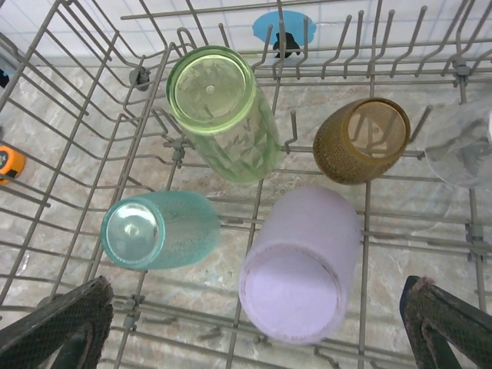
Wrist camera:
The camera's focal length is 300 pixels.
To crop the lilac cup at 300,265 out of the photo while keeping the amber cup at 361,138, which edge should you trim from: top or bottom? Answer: bottom
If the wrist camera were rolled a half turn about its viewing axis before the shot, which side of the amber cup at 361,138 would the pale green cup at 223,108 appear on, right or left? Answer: right
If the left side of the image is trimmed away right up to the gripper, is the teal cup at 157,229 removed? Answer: yes
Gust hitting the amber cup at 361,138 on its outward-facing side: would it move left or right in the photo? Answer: left
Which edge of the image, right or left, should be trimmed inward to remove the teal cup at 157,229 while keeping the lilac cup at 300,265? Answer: left
